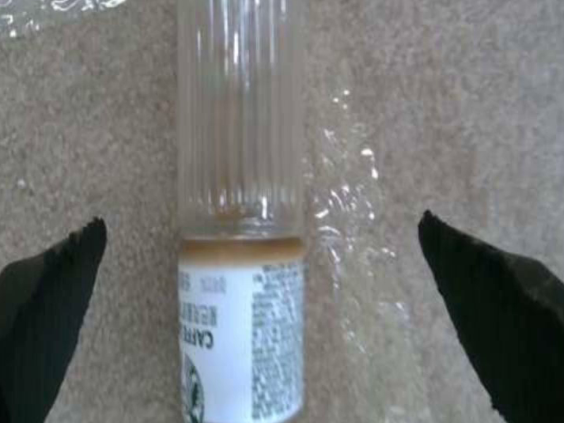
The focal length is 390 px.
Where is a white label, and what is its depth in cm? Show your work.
Pixel: (242, 315)
Opposite edges: (180, 347), (302, 345)
Apparent size = sqrt((302 - 180)^2 + (347 - 345)^2) = 122 px
Actual size: about 4.8 cm
Distance = focal length * actual size / apparent size = 390 * 4.8 / 122 = 15.3 cm
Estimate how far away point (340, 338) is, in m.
0.211
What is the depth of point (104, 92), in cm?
17.9
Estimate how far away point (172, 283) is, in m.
0.187
